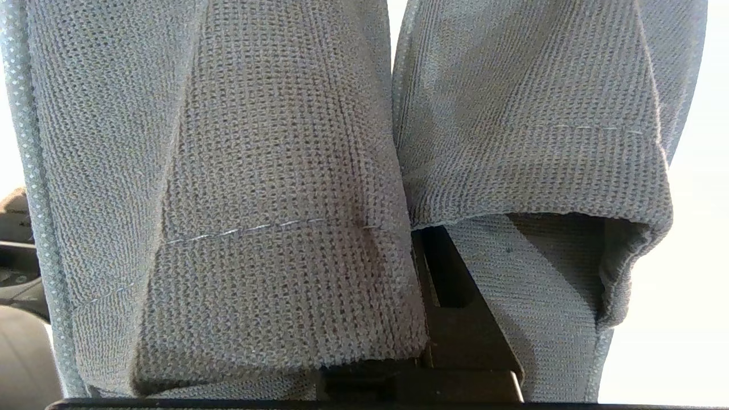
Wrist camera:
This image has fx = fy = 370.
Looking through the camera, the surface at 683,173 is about 457 mm away.
